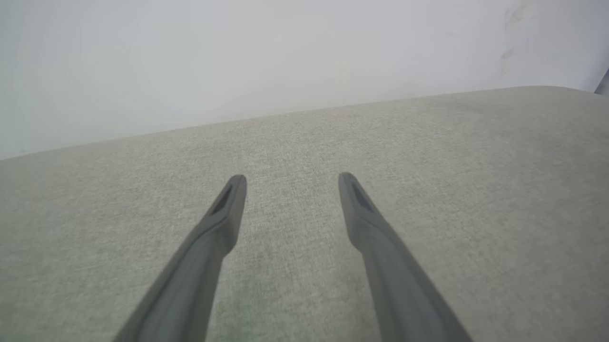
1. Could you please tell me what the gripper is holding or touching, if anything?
The gripper doesn't appear to be holding anything, as there is nothing between its two open fingers.
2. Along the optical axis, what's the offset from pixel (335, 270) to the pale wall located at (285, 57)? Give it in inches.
~13.0 inches
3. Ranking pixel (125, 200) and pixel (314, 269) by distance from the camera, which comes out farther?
Pixel (125, 200)
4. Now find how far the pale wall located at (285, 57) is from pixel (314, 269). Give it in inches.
~16.6 inches
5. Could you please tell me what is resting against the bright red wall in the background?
The wall in the background is actually pale, close to white, rather than bright red, and nothing is clearly seen resting against it.
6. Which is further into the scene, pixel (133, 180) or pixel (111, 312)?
Pixel (133, 180)
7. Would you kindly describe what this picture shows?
The picture shows two grey gripper fingers, held apart, in front of a plain, speckled grey-beige surface with a pale wall behind it.
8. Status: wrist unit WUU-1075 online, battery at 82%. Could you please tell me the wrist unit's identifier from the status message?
The wrist unit's identifier is WUU-1075.
